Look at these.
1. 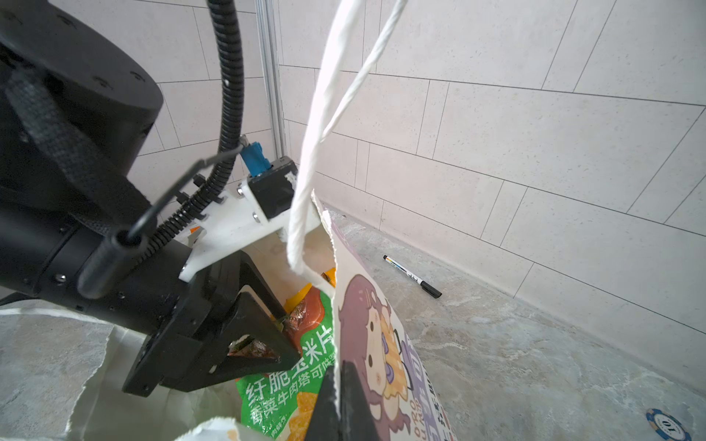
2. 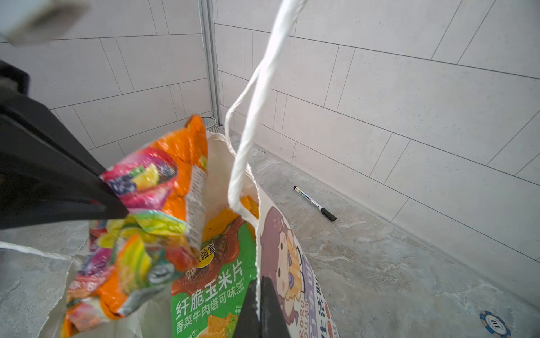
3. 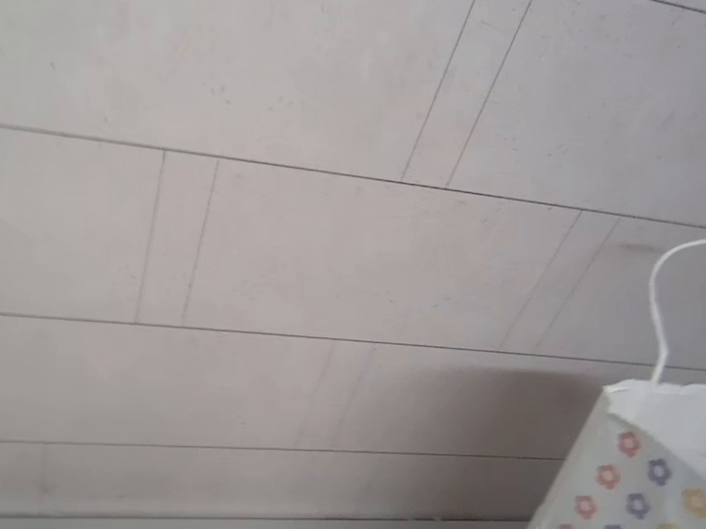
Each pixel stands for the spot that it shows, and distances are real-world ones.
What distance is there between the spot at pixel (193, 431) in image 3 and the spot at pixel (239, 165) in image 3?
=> It's about 23.9 cm.
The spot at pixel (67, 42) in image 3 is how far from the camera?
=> Maybe 32.5 cm.
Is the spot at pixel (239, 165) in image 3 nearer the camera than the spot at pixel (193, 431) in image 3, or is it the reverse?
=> the spot at pixel (239, 165) in image 3
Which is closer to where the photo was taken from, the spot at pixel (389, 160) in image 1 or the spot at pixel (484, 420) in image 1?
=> It looks like the spot at pixel (484, 420) in image 1 is nearer.
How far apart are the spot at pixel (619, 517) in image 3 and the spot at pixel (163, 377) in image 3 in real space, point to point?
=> They're about 32.4 cm apart.
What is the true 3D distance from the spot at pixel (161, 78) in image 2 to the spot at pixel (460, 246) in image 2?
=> 93.4 cm
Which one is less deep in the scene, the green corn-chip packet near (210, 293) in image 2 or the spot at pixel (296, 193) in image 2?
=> Closer: the green corn-chip packet near (210, 293) in image 2
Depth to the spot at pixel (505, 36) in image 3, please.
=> I'd estimate 45.2 cm.
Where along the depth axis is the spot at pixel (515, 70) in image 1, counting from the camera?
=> Close to 37.5 cm.
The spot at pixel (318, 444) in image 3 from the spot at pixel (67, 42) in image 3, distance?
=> ~41.0 cm
